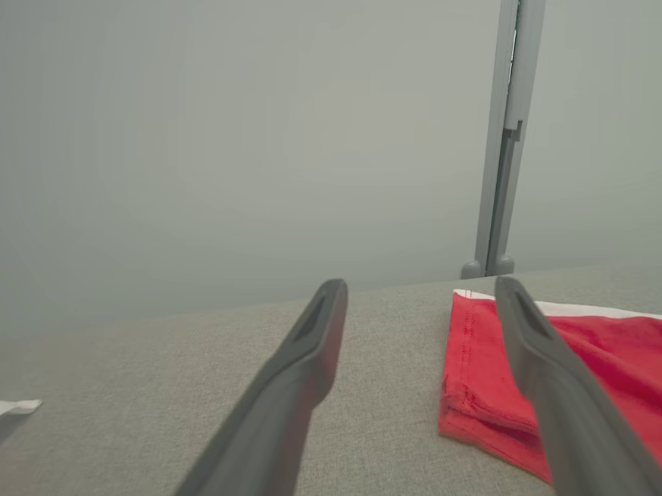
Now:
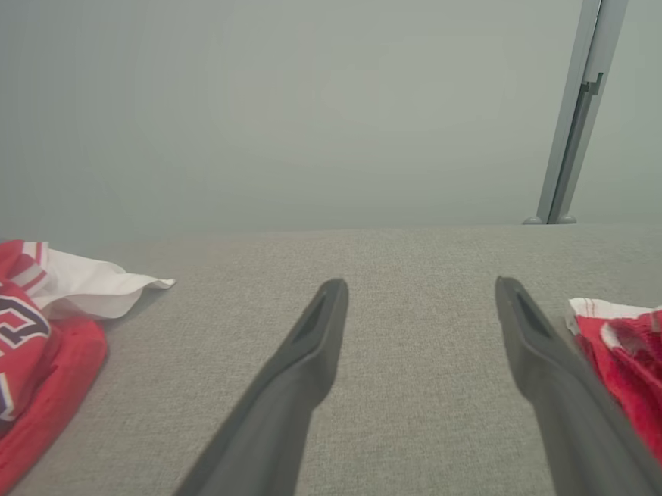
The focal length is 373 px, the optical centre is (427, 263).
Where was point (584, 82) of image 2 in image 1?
[506, 128]
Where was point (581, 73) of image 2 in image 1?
[502, 118]
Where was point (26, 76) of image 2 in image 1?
out of view
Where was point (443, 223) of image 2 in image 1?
[380, 275]
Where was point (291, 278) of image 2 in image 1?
[182, 384]
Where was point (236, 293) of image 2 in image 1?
[112, 413]
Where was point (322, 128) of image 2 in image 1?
[238, 189]
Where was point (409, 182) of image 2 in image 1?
[339, 237]
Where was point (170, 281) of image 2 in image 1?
[35, 403]
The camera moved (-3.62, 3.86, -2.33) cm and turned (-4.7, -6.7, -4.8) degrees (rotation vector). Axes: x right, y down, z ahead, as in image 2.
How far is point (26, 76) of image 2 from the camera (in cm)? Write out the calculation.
Same point in image 1: out of view, so can't triangulate
Estimated depth: about 48.2 cm
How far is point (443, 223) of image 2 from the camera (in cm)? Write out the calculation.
Same point in image 1: (380, 275)
Lens distortion: small
Corrected for the turn = (380, 275) rotated by (4.7, 6.7, 4.8) degrees = (424, 242)
Parallax in x = 424 - 443 = -19 px
Pixels from centre = 424 - 427 = -3 px
Depth = (focal length * move right - pixels from centre * move ahead) / parallax = (373 * (-3.62) - (-3) * (-2.33)) / (-19) = (-1350.26 - 6.99) / (-19) = -1357.25 / (-19) = 71.4 cm
